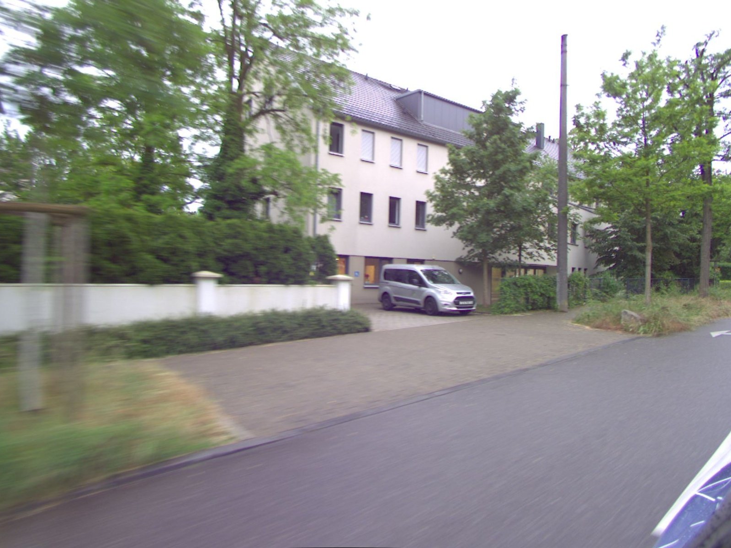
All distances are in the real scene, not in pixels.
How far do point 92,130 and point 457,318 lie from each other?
11.8 meters

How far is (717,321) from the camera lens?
645 inches

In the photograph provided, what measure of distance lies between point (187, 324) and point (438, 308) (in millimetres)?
9529

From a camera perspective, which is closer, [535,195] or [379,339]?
[379,339]

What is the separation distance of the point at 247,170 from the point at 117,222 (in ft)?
16.2

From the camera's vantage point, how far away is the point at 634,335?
1214cm

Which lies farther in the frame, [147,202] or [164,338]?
[147,202]

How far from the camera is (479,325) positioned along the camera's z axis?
502 inches

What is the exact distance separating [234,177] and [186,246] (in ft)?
14.6

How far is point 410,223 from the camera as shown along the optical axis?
22630mm

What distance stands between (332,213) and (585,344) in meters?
9.29

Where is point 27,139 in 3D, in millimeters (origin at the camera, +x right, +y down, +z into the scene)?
(-3560, -1361, 4603)

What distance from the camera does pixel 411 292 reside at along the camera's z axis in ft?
55.9

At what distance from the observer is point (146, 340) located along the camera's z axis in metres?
7.59

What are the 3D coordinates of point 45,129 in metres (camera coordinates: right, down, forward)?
(-3.43, -1.48, 4.68)

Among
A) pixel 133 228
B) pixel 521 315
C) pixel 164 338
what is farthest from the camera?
pixel 521 315

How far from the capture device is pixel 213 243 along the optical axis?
965cm

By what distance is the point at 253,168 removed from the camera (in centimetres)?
1327

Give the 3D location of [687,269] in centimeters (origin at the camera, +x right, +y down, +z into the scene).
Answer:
(2714, -34, 3956)

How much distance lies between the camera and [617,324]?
44.0ft

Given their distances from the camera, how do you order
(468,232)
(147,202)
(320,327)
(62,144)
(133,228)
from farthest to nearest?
(468,232)
(147,202)
(320,327)
(133,228)
(62,144)

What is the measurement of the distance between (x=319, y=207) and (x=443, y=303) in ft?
17.9

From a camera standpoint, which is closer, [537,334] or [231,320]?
[231,320]
